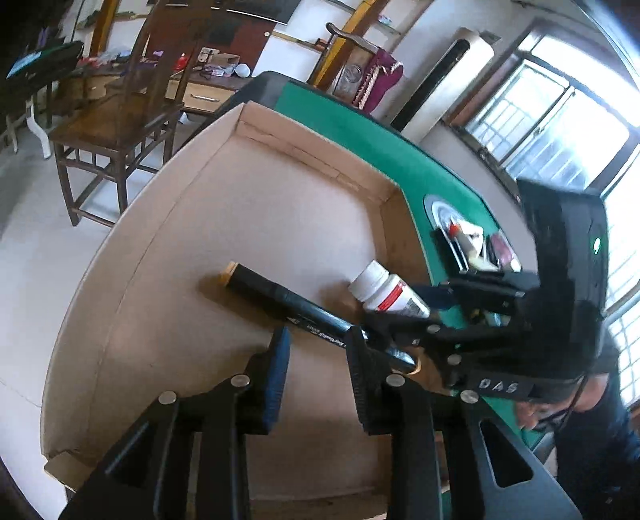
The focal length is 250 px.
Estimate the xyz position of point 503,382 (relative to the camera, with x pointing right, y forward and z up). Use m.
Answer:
(0.090, 0.086, -0.056)

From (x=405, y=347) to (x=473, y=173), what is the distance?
1.881 meters

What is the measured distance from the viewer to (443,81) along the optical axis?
1.304 meters

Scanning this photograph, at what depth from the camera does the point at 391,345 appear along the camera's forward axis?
150 mm

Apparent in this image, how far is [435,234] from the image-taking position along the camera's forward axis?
338mm

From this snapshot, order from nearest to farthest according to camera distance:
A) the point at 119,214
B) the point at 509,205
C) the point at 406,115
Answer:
the point at 119,214, the point at 509,205, the point at 406,115

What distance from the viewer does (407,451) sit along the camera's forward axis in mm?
48

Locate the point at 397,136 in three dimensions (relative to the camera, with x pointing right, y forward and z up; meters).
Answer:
(0.223, 0.612, 0.383)

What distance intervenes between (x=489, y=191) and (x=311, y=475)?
184.9 centimetres

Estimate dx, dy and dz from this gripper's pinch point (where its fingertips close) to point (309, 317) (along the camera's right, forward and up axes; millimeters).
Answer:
(-5, 10, 7)

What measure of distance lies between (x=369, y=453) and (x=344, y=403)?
40 mm

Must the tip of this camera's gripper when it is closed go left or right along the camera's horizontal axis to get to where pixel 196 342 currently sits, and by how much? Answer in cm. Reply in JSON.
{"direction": "left", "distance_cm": 6.4}

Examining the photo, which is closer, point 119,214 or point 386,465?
point 386,465

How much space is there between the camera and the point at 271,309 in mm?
139

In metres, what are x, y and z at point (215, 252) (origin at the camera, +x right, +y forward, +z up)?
(-0.067, 0.148, 0.011)

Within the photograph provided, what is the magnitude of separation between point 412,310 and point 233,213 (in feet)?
0.481

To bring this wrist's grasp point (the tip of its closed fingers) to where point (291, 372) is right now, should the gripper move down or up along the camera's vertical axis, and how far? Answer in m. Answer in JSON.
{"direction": "down", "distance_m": 0.024}

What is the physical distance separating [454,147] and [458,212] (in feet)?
5.418

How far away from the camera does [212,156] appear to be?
0.189m

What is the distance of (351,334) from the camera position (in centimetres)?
11.5

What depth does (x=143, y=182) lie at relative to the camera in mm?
964

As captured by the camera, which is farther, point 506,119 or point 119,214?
point 506,119

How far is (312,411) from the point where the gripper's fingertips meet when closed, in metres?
0.047

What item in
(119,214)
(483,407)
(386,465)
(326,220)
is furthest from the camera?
(119,214)

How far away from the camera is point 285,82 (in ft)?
1.547

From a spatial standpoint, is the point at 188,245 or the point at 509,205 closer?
the point at 188,245

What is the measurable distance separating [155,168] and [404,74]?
2.143 m
